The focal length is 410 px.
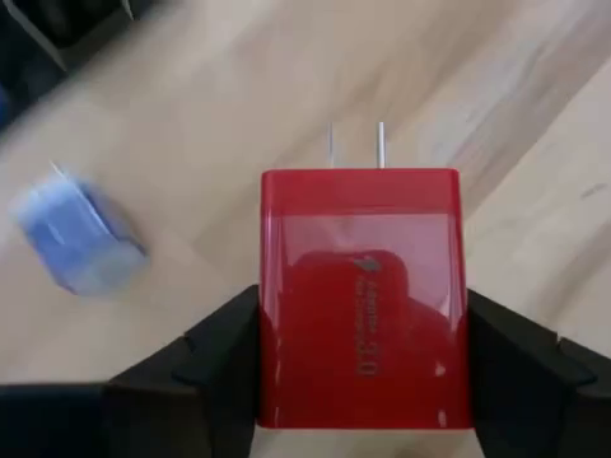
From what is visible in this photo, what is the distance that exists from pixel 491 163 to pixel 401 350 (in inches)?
4.32

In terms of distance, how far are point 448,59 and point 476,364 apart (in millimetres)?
143

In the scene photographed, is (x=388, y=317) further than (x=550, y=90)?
No

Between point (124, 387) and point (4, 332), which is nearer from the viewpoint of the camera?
point (124, 387)

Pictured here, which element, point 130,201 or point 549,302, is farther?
point 130,201

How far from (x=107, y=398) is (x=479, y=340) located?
2.77 inches

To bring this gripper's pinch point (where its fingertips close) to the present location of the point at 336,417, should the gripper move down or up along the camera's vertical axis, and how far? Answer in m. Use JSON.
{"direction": "down", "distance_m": 0.019}

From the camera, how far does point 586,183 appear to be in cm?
15.6

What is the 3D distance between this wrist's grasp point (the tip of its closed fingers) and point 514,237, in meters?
0.08

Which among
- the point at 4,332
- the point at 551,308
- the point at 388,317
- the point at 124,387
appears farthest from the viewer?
the point at 4,332

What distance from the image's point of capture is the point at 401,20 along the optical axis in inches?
7.41

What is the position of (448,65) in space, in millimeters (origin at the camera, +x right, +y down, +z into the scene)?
(63, -72, 179)

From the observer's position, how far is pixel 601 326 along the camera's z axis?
5.52 inches

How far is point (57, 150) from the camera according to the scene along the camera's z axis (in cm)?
18.7

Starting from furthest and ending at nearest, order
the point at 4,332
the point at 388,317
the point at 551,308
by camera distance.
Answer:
the point at 4,332, the point at 551,308, the point at 388,317

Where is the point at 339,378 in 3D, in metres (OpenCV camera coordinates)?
(0.007, 0.030, 0.083)

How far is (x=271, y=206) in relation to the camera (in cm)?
9.1

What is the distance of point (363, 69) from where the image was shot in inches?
7.18

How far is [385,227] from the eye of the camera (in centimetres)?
8.7

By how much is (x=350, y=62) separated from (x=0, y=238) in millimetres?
169

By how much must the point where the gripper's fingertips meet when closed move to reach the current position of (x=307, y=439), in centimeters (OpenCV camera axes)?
(-1.2, 5.3, 3.1)

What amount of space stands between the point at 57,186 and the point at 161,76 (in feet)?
0.24

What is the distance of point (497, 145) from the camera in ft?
0.54

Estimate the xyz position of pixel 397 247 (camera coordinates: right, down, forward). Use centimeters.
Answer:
(1.9, 0.4, 8.6)

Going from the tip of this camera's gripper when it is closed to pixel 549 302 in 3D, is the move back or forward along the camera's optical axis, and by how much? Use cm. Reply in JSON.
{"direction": "forward", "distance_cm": 3.6}

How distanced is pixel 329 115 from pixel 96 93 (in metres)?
0.11

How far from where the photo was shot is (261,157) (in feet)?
0.57
